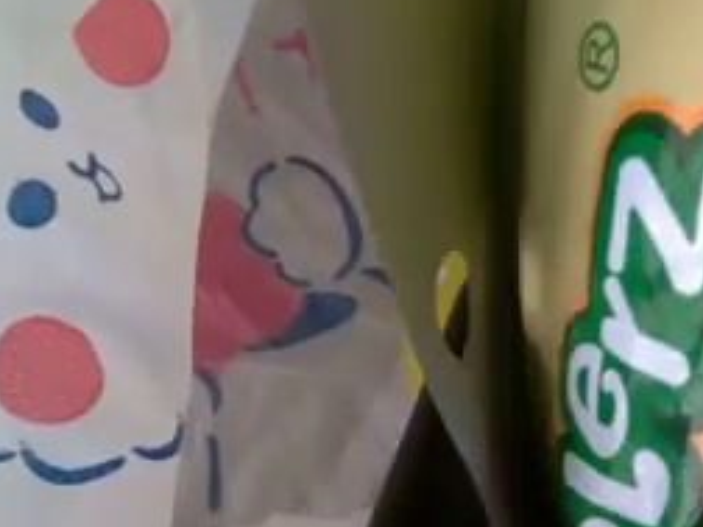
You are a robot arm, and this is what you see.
Estimate the camera's range to pixel column 104, row 469. Give it in centimetres. Looks like 10.9 cm.
Please tell me the depth of pixel column 263, row 430 as seen from the camera. Give it in centimetres. Pixel column 263, row 430 sits about 19.4 cm away.
Is it pixel column 43, row 428 or pixel column 319, row 335 that's farther from the camera? Pixel column 319, row 335, I'd say.
how far between pixel column 43, row 428 and pixel column 258, row 252
Give it in centimetres. About 9.2 cm.
What's the range from the camera to pixel column 43, row 411 (centimetres)? I'd estimate 10.5 cm.
quick check: pixel column 258, row 252 or pixel column 71, row 447 closer to cam? Pixel column 71, row 447, I think.
Estimate how far pixel column 43, row 411 lies from pixel column 104, row 469 in the physical scene. Give it in centimetres. Estimated: 1.0 cm.
